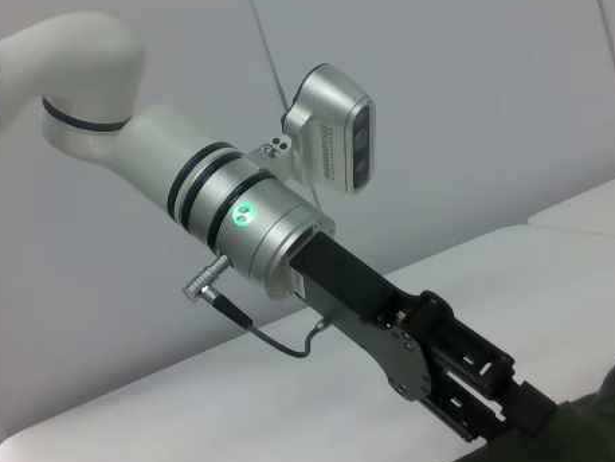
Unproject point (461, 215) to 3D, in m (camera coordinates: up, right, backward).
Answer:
(0.019, 0.183, -0.976)

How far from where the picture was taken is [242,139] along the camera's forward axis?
0.901 meters

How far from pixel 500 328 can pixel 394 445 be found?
17.0 centimetres

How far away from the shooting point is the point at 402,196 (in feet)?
3.140

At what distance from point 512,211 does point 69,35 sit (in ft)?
2.125

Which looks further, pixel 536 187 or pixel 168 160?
pixel 536 187

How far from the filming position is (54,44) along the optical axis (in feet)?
1.553

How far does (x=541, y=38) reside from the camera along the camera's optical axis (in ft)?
3.177

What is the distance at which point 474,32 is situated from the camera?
0.948m

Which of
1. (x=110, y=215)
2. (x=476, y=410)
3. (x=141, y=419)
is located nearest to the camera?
(x=476, y=410)

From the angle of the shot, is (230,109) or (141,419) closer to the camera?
(141,419)

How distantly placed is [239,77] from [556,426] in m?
0.571

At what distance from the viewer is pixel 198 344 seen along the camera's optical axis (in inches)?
35.36

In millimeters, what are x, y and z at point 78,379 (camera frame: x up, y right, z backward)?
(-155, -239, -850)

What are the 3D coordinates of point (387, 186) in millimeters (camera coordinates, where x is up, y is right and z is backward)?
(53, 93, -951)

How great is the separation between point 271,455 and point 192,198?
7.57 inches

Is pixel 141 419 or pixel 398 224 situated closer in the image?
pixel 141 419

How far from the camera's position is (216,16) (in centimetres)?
87.3

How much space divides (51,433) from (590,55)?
0.733 meters

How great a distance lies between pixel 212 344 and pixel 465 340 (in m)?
0.510

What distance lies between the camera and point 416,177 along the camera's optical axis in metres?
0.958

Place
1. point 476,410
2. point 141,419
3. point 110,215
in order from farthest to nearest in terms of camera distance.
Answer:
point 110,215 → point 141,419 → point 476,410

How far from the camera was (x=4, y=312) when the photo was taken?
0.824 metres
